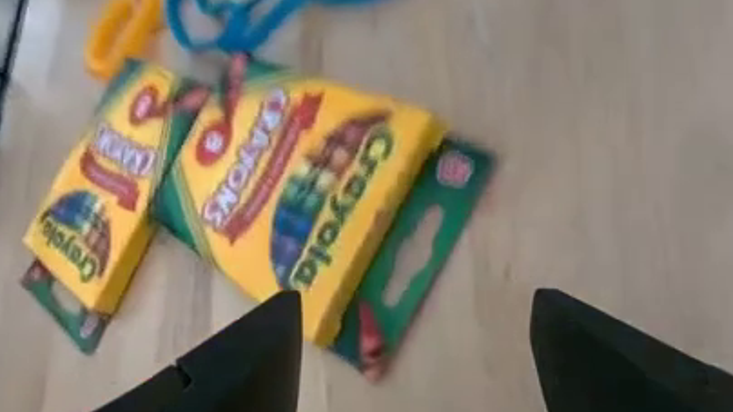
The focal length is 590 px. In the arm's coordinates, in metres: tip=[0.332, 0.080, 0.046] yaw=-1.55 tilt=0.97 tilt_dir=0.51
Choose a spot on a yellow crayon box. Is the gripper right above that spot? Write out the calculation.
Yellow crayon box: pixel (305, 153)
Where the gripper would land: (504, 356)
Error right in the picture ≈ -0.052 m
Error up in the picture ≈ 0.066 m
Picture right, in the arm's axes = (cos(yaw), sin(yaw)) = (cos(-1.55), sin(-1.55)) = (0.021, -1.000)
Picture up, in the arm's axes = (-sin(yaw), cos(yaw)) = (1.000, 0.021)
Move = error right × picture right + error up × picture up = -0.052 × (0.021, -1.000) + 0.066 × (1.000, 0.021) = (0.065, 0.053) m
Goal = tip + move = (0.332, 0.080) + (0.065, 0.053) = (0.397, 0.133) m
Distance to move = √(0.065² + 0.053²) = 0.084 m
Lined up (within 0.02 m)? 0.084 ≥ 0.02, so no
